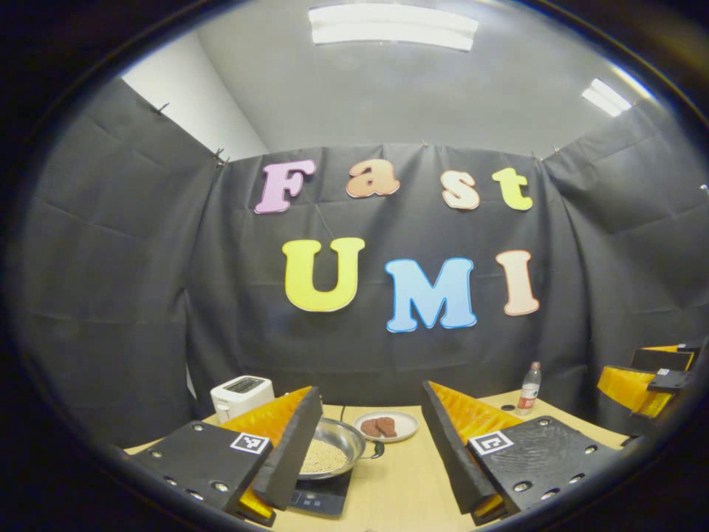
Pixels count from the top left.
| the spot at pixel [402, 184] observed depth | 1102 millimeters |
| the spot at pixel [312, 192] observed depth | 1133 millimeters |
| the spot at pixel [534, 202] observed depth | 1004 millimeters |
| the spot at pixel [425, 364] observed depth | 857 millimeters |
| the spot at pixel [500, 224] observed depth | 989 millimeters |
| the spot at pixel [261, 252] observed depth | 1046 millimeters |
